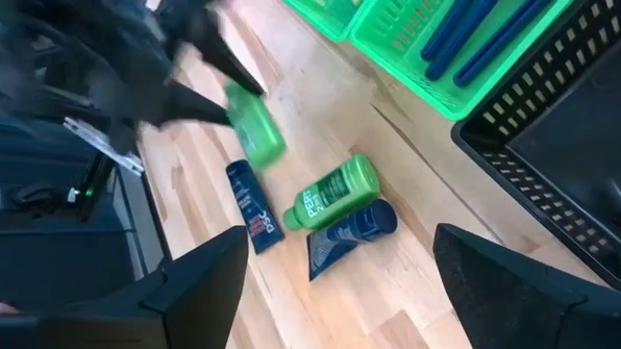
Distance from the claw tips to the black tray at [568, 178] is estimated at 0.170 m.
